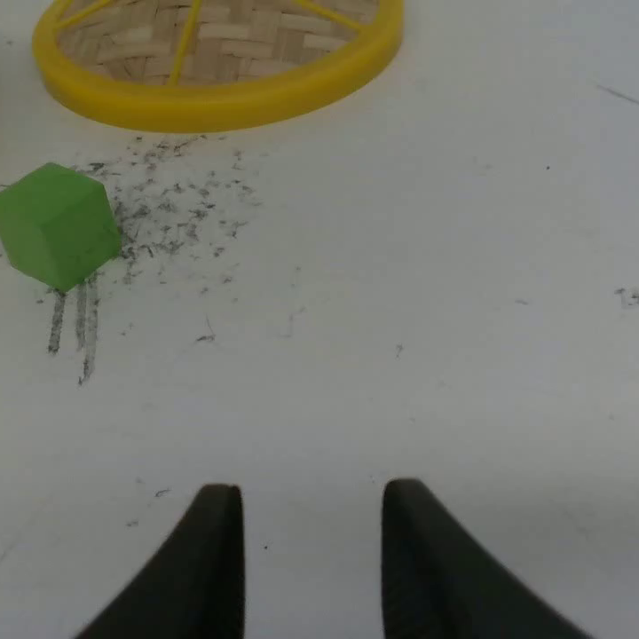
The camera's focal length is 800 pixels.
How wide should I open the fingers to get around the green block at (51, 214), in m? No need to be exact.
About 0.05 m across.
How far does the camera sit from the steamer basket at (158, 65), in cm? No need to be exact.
About 43 cm.
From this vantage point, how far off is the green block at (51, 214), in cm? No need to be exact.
About 31 cm.
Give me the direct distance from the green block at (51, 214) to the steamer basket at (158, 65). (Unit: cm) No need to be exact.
That's roughly 15 cm.
